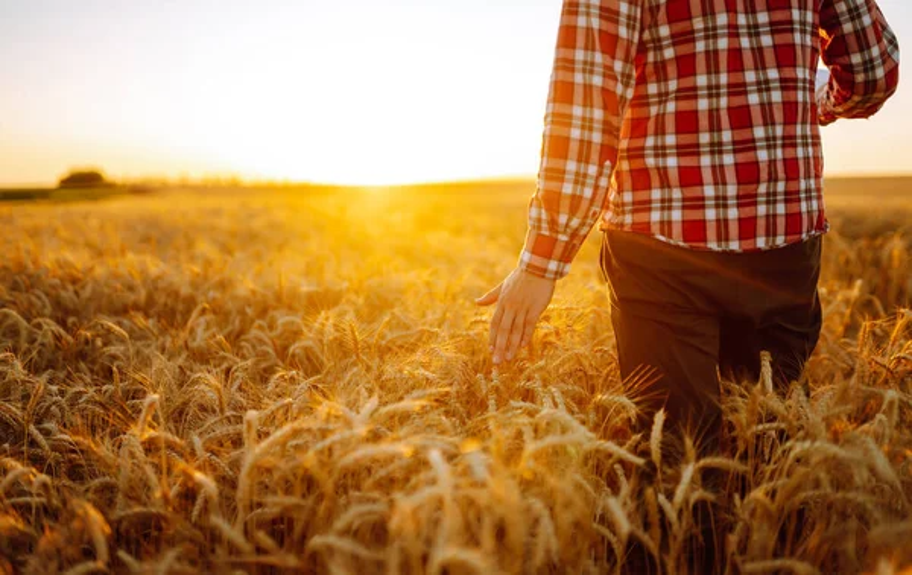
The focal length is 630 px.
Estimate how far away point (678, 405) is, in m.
1.109
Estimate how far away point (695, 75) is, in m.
1.054
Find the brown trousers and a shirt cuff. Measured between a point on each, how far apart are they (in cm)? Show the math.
Brown trousers: pixel (709, 318), depth ~ 111.6 cm
Shirt cuff: pixel (547, 256), depth ~ 110.5 cm
Offset in the image plane ~ 30.6 cm
Depth offset = 111.6 - 110.5 = 1.1 cm
Straight-line distance = sqrt(offset in the image plane**2 + depth offset**2) = sqrt(30.6**2 + 1.1**2) = 30.6 cm
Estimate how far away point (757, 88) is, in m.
1.048
